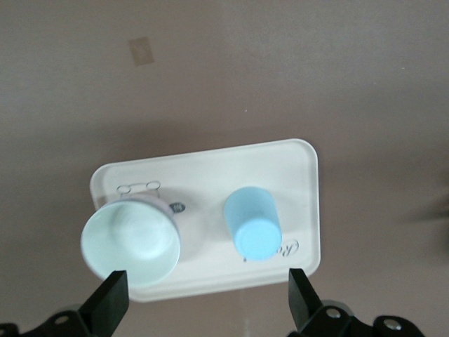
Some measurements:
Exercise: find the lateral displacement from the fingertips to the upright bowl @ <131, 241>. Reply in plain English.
122 mm left, roughly.
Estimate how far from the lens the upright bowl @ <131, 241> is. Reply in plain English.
The depth is 377 mm.
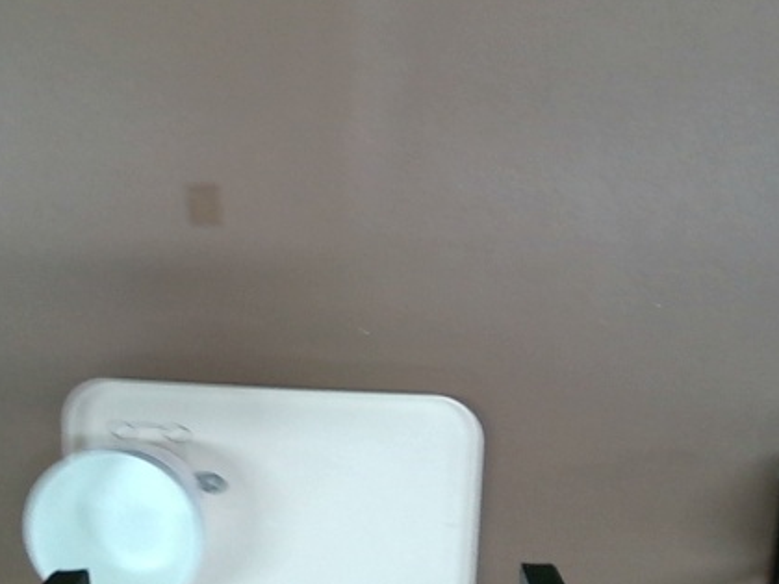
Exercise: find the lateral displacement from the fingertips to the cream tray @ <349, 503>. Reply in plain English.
6 mm right, roughly.
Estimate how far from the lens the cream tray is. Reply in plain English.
The depth is 539 mm.
